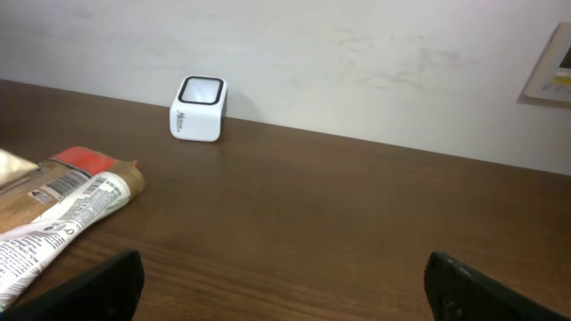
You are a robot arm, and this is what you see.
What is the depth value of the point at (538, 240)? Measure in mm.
Roughly 398 mm from the viewpoint.
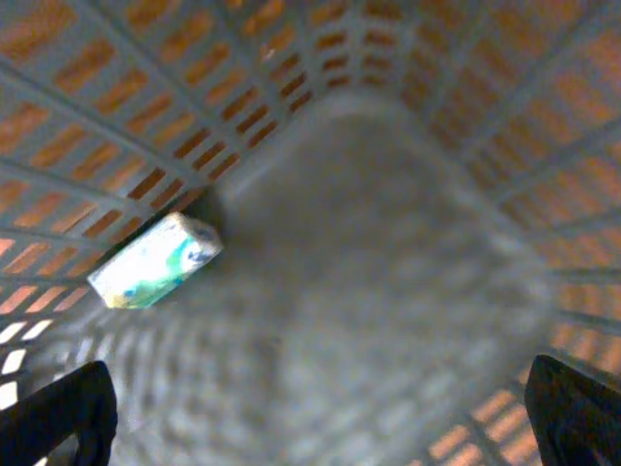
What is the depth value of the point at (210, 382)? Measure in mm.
Roughly 305 mm from the viewpoint.
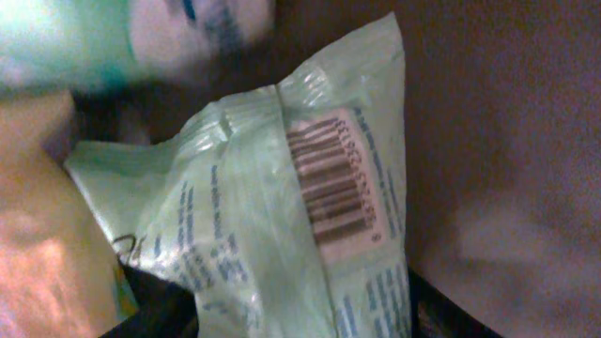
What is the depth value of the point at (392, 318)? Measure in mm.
Roughly 69 mm from the viewpoint.
